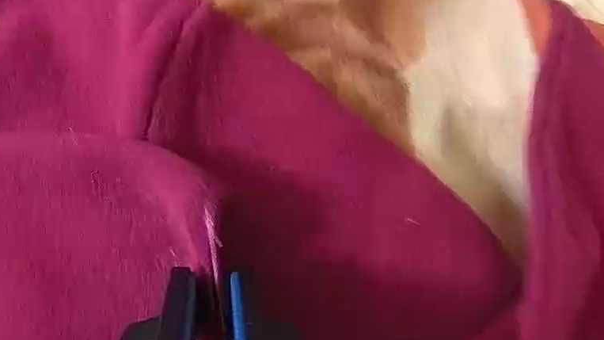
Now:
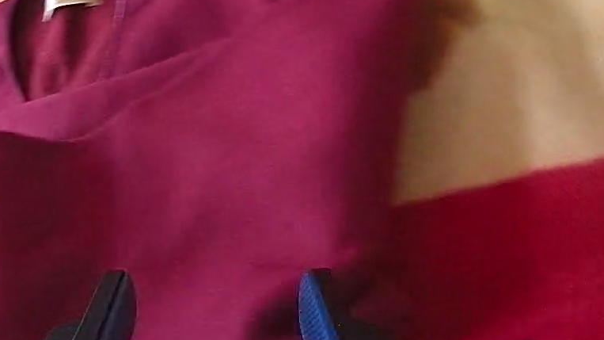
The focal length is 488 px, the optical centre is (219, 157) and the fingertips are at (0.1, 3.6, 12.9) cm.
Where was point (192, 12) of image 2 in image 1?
[23, 73]
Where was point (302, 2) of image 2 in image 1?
[194, 107]
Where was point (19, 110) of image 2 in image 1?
out of view
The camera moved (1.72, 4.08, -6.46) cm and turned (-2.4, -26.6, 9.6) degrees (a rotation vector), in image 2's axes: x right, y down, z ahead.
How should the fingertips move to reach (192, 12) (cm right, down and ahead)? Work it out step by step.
In image 1: (23, 73)
Lens distortion: noticeable, but triangulation still works here
Corrected for the turn = (23, 73) rotated by (2.4, 26.6, -9.6) degrees = (246, 72)
Shift in y = 72 - 12 = 60 px
Pixels from centre = 72 - 157 = -85 px
Depth = (focal length * move down - pixels from centre * move ahead) / shift = (488 * 4.08 - (-85) * (-6.46)) / 60 = (1991.04 - 549.1) / 60 = 1441.94 / 60 = 24.0 cm
Right of the camera: about -1.4 cm
Down from the camera: about -7.4 cm
Offset = (right, down, depth) - fingertips = (-1.4, -7.4, 24.0) - (0.1, 3.6, 12.9) = (-1.5, -11.0, 11.1) cm
Between the fingers? no
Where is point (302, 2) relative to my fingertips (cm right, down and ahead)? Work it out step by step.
In image 1: (194, 107)
Lens distortion: small
Corrected for the turn = (194, 107) rotated by (2.4, 26.6, -9.6) degrees = (421, 66)
Shift in x = 421 - 302 = 119 px
Pixels from centre = 421 - 219 = 202 px
Depth = (focal length * move right - pixels from centre * move ahead) / shift = (488 * 1.72 - 202 * (-6.46)) / 119 = (839.36 - (-1304.92)) / 119 = 2144.28 / 119 = 18.0 cm
Right of the camera: about 3.2 cm
Down from the camera: about -6.0 cm
Offset = (right, down, depth) - fingertips = (3.2, -6.0, 18.0) - (0.1, 3.6, 12.9) = (3.1, -9.6, 5.1) cm
Between the fingers? no
